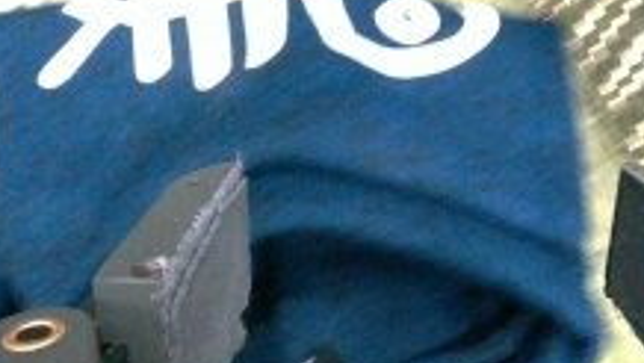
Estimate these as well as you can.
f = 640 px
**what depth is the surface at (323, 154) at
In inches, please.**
Estimated at 7.4 in.

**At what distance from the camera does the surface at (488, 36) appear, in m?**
Its depth is about 0.210 m.

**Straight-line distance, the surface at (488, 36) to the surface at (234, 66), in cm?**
Around 8.4 cm.

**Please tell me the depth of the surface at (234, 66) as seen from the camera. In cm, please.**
It's 20.3 cm away.

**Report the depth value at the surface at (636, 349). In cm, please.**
21.9 cm.

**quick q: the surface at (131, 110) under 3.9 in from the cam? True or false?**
False

